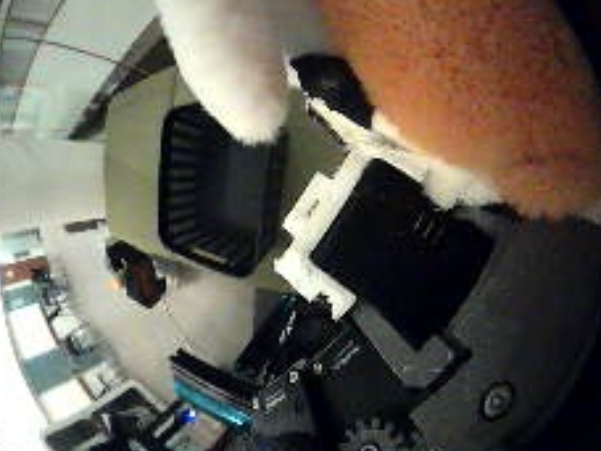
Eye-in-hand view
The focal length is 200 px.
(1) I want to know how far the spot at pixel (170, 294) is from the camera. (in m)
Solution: ~1.338 meters
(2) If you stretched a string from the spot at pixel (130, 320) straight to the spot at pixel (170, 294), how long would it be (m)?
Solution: ~1.174 meters
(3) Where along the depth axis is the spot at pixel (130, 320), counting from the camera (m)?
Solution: ~1.682 meters
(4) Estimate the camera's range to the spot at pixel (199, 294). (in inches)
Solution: ~49.1 inches
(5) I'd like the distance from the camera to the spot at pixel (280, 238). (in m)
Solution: ~0.520 meters
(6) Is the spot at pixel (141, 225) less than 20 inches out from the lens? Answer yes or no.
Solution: No
